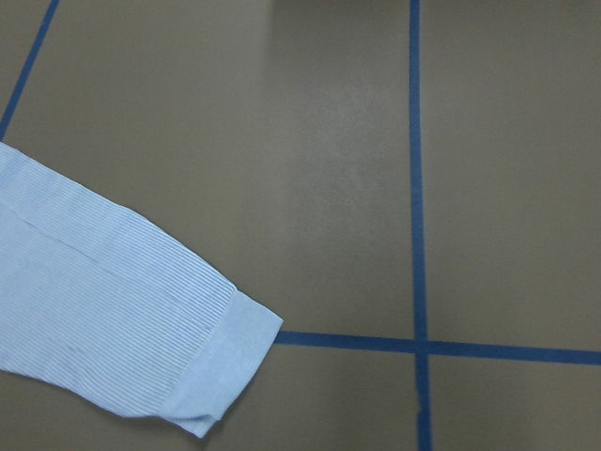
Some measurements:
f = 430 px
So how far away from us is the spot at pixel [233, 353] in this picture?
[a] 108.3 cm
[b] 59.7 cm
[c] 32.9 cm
[c]
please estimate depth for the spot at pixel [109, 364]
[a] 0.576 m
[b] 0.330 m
[b]
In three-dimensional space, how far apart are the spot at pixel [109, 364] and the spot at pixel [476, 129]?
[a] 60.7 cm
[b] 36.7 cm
[b]
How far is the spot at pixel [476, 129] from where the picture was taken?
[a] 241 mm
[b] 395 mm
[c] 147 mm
[b]
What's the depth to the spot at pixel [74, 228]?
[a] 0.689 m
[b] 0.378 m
[b]
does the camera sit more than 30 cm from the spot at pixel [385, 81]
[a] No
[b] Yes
[b]
